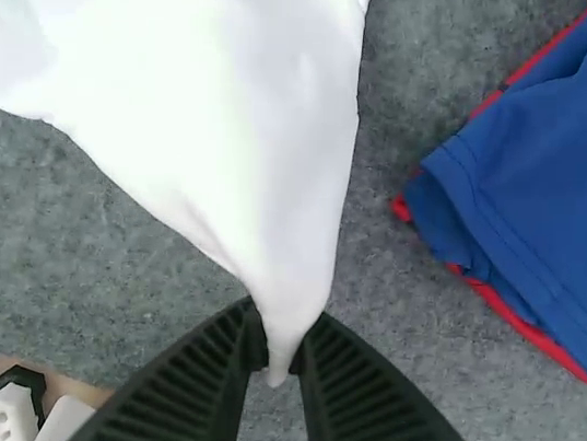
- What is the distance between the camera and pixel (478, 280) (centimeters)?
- 22.9 centimeters
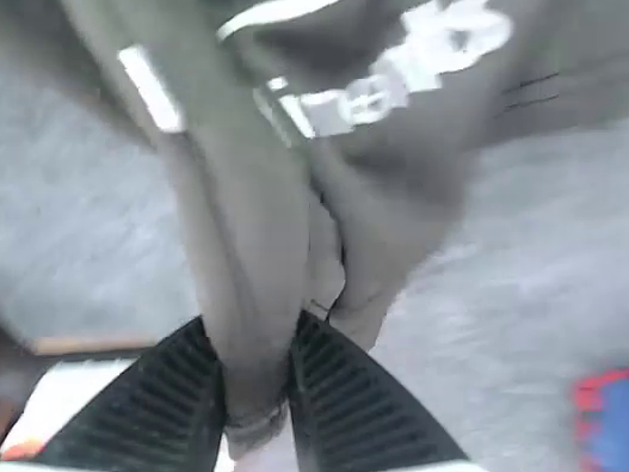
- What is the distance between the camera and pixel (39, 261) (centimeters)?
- 22.4 centimeters
